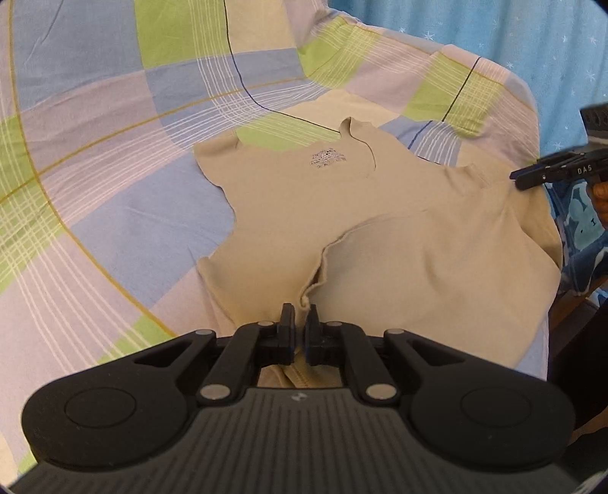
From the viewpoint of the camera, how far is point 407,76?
0.47 m

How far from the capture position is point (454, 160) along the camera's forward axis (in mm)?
365

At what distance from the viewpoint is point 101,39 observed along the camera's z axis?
0.20m

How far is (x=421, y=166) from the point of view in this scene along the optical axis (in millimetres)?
320

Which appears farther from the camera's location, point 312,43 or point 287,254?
point 312,43

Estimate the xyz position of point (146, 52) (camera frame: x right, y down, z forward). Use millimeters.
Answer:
(-197, -244, 265)

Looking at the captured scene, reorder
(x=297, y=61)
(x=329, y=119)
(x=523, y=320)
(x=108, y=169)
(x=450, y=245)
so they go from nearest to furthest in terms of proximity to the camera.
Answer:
(x=523, y=320)
(x=450, y=245)
(x=108, y=169)
(x=329, y=119)
(x=297, y=61)

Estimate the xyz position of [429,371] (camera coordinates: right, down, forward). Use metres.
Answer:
(0.034, 0.034, 0.062)

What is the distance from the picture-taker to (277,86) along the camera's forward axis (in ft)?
1.58

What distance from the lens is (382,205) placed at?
25.2 cm

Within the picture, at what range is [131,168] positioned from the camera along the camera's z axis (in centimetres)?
27.7

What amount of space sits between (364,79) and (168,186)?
0.45 metres

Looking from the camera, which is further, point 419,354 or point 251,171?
point 251,171

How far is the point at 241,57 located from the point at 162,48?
0.16m

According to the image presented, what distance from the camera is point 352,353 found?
78 mm

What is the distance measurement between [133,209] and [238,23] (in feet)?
1.25

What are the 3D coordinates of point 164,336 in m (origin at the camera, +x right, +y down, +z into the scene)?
(-0.083, 0.060, 0.154)

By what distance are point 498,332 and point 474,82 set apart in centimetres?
50.2

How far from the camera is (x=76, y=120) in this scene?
21.1 cm

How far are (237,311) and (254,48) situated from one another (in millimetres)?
471

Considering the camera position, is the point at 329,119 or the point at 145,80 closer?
the point at 145,80

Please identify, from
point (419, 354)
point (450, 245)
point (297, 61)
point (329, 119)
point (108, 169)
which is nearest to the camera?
point (419, 354)

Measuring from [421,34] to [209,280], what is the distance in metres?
0.78
